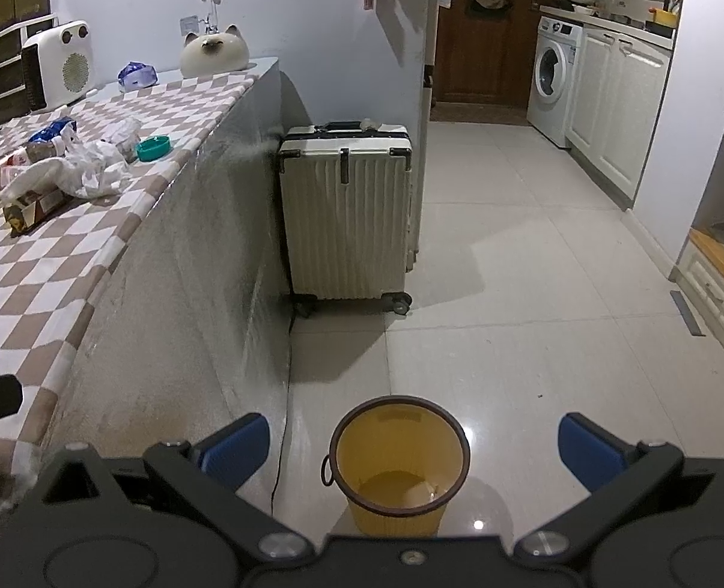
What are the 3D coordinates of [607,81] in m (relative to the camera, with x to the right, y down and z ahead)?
(1.234, -1.128, 1.881)

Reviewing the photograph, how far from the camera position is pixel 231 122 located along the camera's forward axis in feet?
2.248

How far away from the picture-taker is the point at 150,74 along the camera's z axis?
93.2 cm

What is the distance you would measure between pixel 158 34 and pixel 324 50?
1.653ft

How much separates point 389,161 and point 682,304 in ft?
4.049

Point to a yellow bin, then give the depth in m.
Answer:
(399,466), 0.962 m

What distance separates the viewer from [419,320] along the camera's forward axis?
4.531 feet

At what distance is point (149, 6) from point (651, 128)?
6.468ft

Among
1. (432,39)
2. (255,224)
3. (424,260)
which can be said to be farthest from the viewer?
(424,260)

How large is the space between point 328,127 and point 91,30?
84.6cm

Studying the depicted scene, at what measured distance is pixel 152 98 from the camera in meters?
0.820

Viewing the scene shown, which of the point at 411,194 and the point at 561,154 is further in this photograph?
the point at 561,154

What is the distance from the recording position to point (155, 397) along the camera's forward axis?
1.358 feet

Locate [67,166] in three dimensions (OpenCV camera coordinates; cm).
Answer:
(-34.9, -14.9, 42.6)

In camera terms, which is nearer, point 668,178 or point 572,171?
point 668,178

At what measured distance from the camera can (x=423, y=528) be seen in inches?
30.93

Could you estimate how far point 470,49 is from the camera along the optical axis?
2880 millimetres

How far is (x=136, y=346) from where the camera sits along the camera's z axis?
1.237ft

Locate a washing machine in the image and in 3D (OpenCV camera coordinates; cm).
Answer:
(553,69), at (119.9, -148.1, 246.4)
